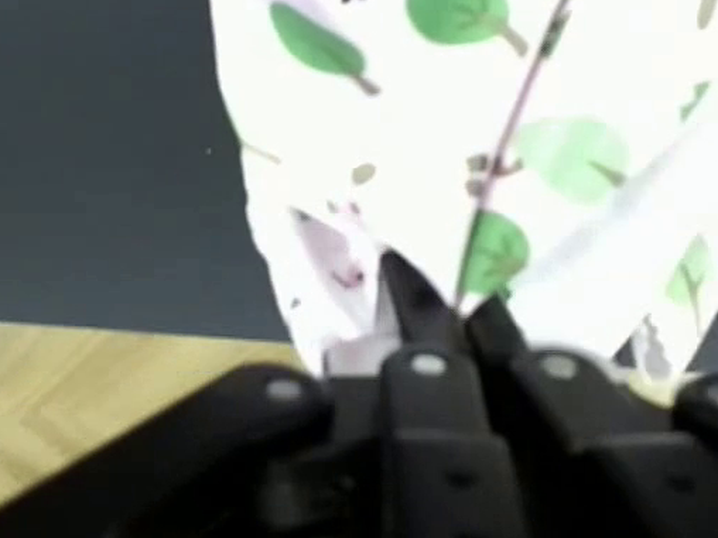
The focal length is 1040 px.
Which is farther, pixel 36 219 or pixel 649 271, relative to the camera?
pixel 36 219

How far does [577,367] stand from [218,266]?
1.495 ft

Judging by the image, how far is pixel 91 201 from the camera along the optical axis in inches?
21.85

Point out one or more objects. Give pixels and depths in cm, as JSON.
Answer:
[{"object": "cloth", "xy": [457, 4], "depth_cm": 16.2}]

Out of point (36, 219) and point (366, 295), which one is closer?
point (366, 295)

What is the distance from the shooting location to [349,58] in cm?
17.1

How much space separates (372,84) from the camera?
17.0 centimetres

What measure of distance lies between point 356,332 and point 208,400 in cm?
5.9

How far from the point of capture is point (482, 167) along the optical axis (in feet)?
0.537

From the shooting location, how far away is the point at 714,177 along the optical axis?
0.544ft

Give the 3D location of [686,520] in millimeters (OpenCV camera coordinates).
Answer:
(29, 22, 98)

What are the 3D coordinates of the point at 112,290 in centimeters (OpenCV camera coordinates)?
(-14.3, 1.2, 58.9)

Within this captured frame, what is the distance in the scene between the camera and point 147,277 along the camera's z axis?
582 mm

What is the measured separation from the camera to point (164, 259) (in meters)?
0.575

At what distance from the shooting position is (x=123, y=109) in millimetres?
520

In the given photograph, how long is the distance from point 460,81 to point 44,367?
1.590m

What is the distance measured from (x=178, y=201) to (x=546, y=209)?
41.0 cm

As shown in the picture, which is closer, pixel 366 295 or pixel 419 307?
pixel 419 307
